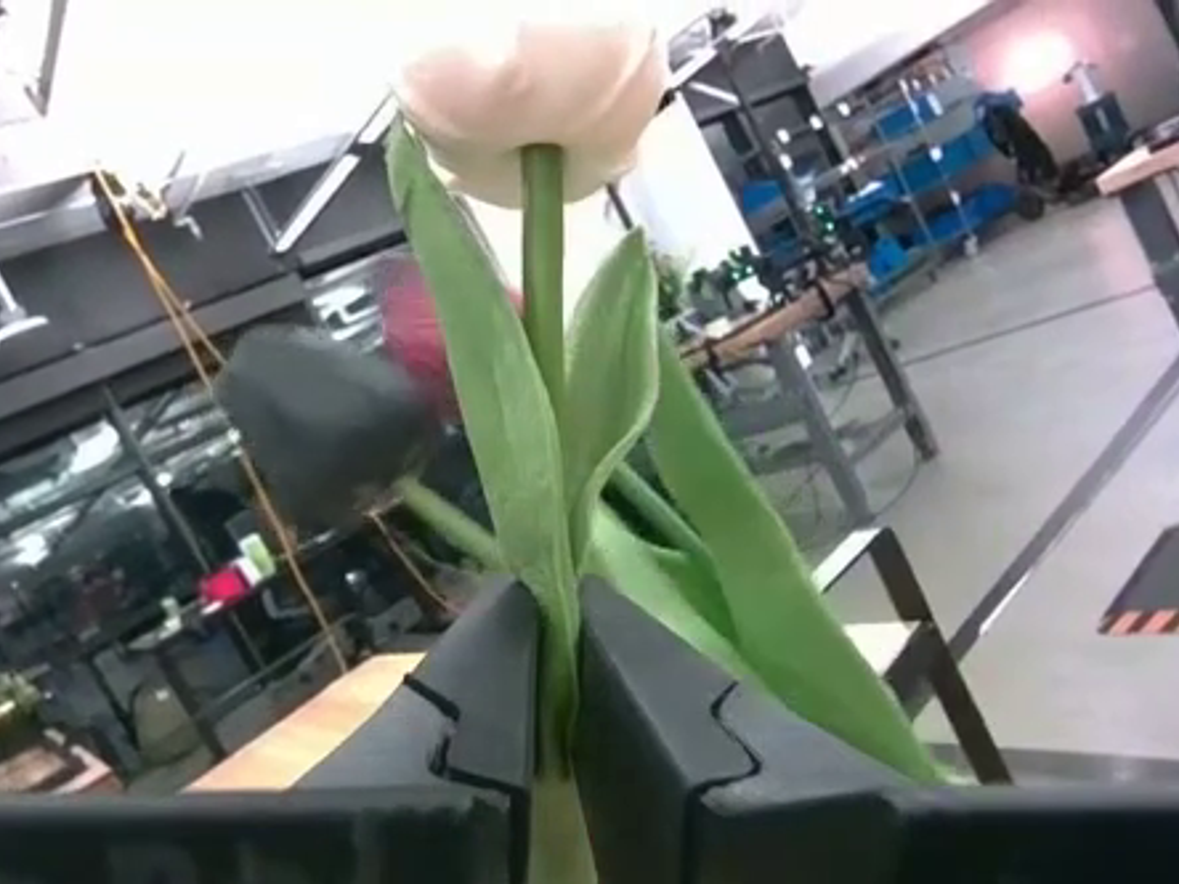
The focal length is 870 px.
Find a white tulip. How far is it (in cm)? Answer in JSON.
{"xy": [527, 96], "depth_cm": 9.5}
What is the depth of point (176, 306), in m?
4.65
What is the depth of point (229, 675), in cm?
401.4
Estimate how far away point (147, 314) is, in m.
4.59
